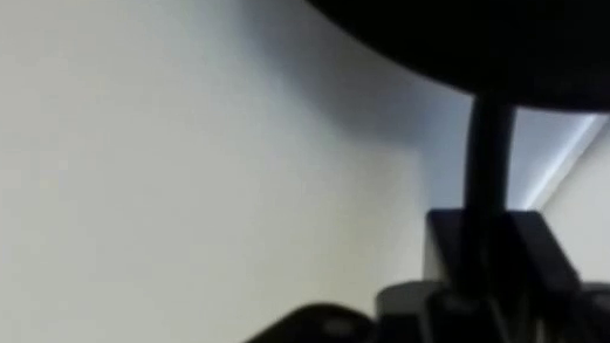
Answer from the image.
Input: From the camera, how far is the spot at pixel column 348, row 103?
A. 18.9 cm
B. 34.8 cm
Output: A
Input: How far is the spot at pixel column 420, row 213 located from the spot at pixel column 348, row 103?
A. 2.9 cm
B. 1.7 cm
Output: A
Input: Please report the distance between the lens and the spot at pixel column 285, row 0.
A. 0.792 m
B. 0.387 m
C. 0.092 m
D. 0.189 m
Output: D
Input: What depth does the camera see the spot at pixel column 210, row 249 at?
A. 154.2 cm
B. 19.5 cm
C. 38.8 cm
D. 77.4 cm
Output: B
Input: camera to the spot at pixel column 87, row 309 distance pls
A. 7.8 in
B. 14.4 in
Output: A
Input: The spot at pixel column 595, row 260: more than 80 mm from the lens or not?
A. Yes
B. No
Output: A
